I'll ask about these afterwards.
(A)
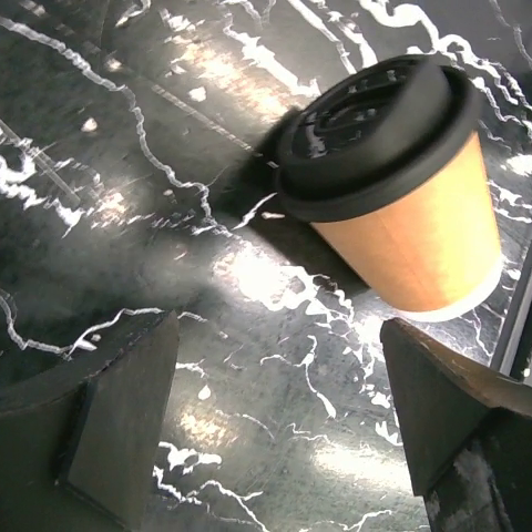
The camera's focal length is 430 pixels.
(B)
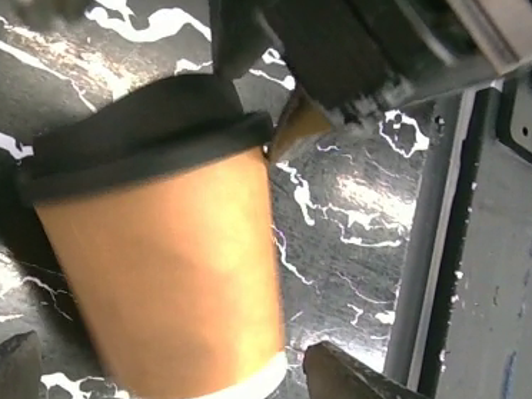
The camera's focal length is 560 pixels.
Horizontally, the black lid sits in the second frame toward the left.
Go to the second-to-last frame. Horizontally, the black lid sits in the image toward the right.
